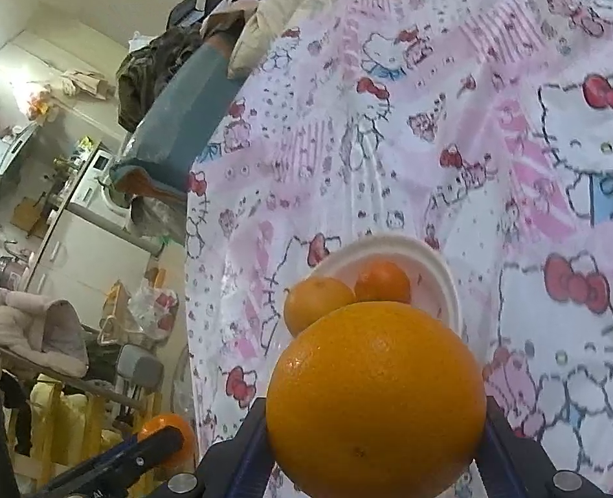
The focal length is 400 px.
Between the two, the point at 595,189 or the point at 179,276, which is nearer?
the point at 595,189

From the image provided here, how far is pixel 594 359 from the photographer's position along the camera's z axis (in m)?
0.174

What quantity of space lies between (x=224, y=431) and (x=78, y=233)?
2525 mm

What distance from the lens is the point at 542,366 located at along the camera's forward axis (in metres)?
0.189

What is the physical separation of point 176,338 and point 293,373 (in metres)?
1.950

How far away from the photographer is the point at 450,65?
395 mm

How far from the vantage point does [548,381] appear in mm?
184

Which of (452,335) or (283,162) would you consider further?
(283,162)

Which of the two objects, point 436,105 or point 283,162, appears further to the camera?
point 283,162

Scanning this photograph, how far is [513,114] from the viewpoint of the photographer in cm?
29.4

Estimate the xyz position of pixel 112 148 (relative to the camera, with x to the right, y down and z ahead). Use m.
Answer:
(-1.537, -0.815, 2.816)

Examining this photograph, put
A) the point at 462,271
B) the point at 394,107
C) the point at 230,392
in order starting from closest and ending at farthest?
the point at 462,271
the point at 230,392
the point at 394,107

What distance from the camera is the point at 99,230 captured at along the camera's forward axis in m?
2.527

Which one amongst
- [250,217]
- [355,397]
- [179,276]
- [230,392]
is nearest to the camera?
[355,397]

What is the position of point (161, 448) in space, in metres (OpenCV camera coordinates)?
(-0.098, 0.121, 0.221)

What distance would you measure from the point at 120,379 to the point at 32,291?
80.0 centimetres

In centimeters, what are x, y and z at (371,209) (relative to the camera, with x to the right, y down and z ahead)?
(6.0, -3.8, 37.4)

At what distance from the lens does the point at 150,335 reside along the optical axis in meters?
2.008

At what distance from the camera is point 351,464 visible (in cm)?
8.7

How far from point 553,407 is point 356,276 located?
0.201 metres

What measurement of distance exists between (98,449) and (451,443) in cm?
182.3

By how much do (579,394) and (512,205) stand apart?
0.437 ft

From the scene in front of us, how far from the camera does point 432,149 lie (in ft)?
1.184
